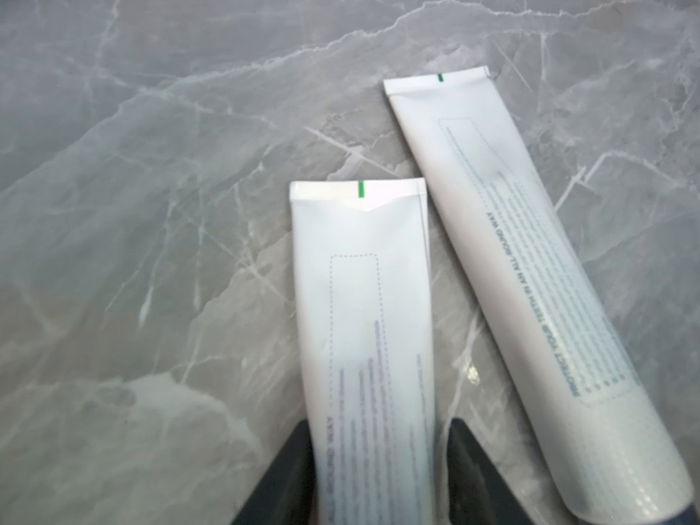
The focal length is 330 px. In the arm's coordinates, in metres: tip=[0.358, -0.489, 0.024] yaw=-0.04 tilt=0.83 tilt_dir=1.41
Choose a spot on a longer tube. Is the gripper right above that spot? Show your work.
Longer tube: at (533, 279)
Where the gripper would land: (386, 437)
Error right in the image: about 0.047 m
Error up in the image: about 0.043 m
Image right, in the arm's axes = (cos(yaw), sin(yaw)) = (cos(-0.04), sin(-0.04)) = (0.999, -0.040)
Image up, in the arm's axes = (-sin(yaw), cos(yaw)) = (0.040, 0.999)
Move = error right * image right + error up * image up = 0.047 * (0.999, -0.040) + 0.043 * (0.040, 0.999) = (0.049, 0.041) m
Goal = tip + move = (0.358, -0.489) + (0.049, 0.041) = (0.407, -0.448) m
Length of the move = sqrt(0.049^2 + 0.041^2) = 0.064 m
Lined up (within 0.02 m)? 0.064 >= 0.02, so no
